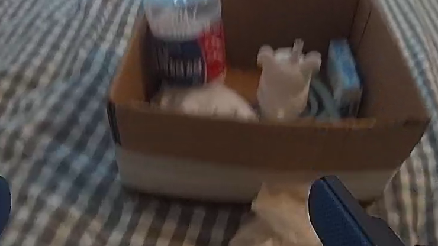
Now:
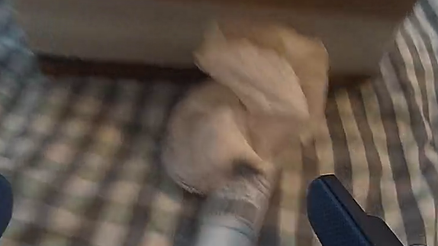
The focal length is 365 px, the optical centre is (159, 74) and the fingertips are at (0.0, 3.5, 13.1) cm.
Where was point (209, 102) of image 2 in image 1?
[257, 232]
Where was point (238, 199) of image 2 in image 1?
out of view
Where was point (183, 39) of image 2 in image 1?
[240, 188]
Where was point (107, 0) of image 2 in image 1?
[192, 166]
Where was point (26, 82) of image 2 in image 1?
[122, 206]
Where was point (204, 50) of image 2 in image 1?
[255, 201]
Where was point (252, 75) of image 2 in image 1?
[286, 219]
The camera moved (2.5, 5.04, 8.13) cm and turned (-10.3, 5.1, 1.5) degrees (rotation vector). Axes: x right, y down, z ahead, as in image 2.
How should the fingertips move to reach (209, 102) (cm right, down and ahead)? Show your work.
Same point in image 1: (257, 232)
Lens distortion: too large to triangulate
Estimated depth ~ 14.4 cm
Right of the camera = (x - centre x) * depth / focal length = (209 - 159) * 14.4 / 365 = 2.0 cm
Down from the camera = (y - centre y) * depth / focal length = (102 - 74) * 14.4 / 365 = 1.1 cm
From the fingertips = (right, down, depth) - fingertips = (2.0, 1.1, 14.4) - (0.0, 3.5, 13.1) = (2.0, -2.4, 1.3) cm
Is that point where the fingertips would close? no
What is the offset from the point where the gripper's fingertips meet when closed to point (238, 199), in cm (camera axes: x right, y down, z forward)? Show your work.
Same point in image 1: out of view, so can't triangulate
Estimated depth ~ 13.2 cm
Right of the camera ~ 3.0 cm
Down from the camera ~ 4.8 cm
From the fingertips = (right, down, depth) - fingertips = (3.0, 4.8, 13.2) - (0.0, 3.5, 13.1) = (3.0, 1.3, 0.1) cm
Is that point where the fingertips would close? maybe
